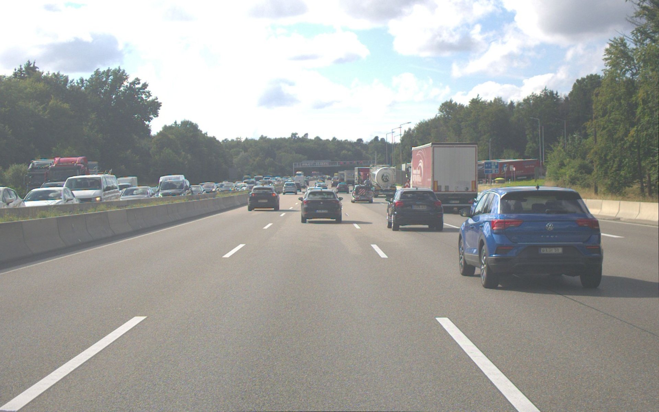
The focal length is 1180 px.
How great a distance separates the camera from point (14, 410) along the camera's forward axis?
8089 millimetres

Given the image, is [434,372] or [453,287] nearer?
[434,372]

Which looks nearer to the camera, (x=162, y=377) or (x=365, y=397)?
(x=365, y=397)

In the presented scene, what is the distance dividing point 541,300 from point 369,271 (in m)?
6.11

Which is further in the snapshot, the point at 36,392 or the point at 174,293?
the point at 174,293

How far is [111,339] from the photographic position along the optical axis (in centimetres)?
1181

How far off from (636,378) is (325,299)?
23.4 ft

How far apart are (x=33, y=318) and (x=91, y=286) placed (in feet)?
15.0

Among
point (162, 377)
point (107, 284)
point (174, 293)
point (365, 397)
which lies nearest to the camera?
point (365, 397)

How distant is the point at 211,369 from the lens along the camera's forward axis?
994cm

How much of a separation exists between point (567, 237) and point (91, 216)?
750 inches

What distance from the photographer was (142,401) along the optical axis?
27.7ft

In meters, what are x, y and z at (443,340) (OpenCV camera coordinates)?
(1.17, 1.39, 11.88)

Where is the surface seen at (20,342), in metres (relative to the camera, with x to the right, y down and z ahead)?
(-3.04, 1.38, 11.62)

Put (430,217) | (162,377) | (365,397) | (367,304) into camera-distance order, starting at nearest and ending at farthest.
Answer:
(365,397)
(162,377)
(367,304)
(430,217)

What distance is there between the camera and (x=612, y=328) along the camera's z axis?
1284 cm

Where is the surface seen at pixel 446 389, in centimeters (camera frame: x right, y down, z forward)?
(91, 142, 893)

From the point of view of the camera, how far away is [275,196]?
71.8 m

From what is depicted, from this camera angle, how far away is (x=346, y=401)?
840 centimetres

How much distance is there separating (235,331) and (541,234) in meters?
5.29

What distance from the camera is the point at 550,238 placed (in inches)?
627

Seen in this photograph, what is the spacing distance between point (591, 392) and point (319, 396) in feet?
6.72

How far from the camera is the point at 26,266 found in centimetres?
2259
